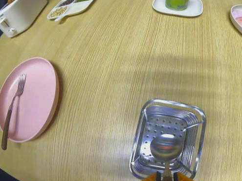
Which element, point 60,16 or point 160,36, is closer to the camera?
point 160,36

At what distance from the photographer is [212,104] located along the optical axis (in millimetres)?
244

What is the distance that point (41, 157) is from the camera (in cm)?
28.3

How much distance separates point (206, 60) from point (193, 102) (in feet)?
0.366

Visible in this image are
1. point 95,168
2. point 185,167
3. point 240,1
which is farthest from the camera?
point 240,1

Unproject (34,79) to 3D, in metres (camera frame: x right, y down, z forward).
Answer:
(-0.214, -0.036, 0.347)

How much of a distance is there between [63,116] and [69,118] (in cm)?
1.5

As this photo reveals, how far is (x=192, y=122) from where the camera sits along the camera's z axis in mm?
236

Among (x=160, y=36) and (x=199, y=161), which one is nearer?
(x=199, y=161)

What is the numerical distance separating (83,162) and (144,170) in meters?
0.113

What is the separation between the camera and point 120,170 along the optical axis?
240mm

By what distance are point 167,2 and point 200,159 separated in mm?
423

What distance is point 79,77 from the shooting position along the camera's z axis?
32.9cm

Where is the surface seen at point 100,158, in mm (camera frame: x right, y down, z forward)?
(-41, 131, 255)

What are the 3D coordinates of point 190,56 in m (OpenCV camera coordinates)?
(0.135, -0.082, 0.295)

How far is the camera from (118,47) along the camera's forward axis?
0.341m

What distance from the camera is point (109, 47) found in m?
0.347

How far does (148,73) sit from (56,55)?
241 millimetres

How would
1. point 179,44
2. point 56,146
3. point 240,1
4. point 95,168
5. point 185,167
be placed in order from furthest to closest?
point 240,1, point 179,44, point 56,146, point 95,168, point 185,167

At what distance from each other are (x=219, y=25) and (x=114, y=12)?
0.919ft

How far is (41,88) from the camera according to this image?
1.091 feet

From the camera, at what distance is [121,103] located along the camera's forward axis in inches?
11.22

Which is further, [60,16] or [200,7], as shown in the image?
[60,16]
